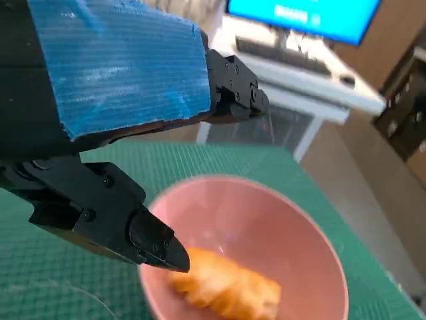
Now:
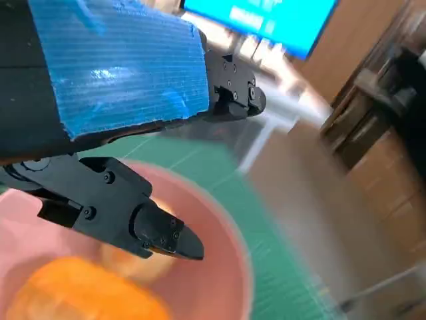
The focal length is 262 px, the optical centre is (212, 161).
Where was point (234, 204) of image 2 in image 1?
[306, 206]
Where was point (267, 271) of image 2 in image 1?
[347, 267]
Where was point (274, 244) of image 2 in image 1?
[349, 243]
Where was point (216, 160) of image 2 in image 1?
[283, 165]
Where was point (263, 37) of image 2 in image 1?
[312, 33]
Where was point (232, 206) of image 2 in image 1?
[305, 208]
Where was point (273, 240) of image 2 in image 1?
[348, 239]
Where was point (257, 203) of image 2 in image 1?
[328, 204]
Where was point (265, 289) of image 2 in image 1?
[348, 284]
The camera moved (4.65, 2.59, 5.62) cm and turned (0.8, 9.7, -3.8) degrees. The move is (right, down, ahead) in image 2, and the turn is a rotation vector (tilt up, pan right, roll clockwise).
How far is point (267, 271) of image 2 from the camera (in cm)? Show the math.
In image 1: (347, 267)
Lens distortion: small
Corrected for the turn = (347, 267) rotated by (-0.8, -9.7, 3.8) degrees = (289, 271)
Parallax in x = 289 − 267 = 22 px
Pixels from centre = 289 − 212 = 77 px
Depth = (focal length × move right − pixels from centre × move ahead) ÷ parallax = (262 × 4.65 − 77 × 5.62) ÷ 22 = (1218.3 − 432.74) ÷ 22 = 785.56 ÷ 22 = 35.7 cm
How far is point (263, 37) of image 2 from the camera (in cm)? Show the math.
In image 1: (312, 33)
Lens distortion: small
Corrected for the turn = (312, 33) rotated by (-0.8, -9.7, 3.8) degrees = (271, 49)
Parallax in y = 49 − 37 = 12 px
Pixels from centre = 49 − 161 = -112 px
Depth = (focal length × move down − pixels from centre × move ahead) ÷ parallax = (262 × 2.59 − (-112) × 5.62) ÷ 12 = (678.58 − (-629.44)) ÷ 12 = 1308.02 ÷ 12 = 109.0 cm
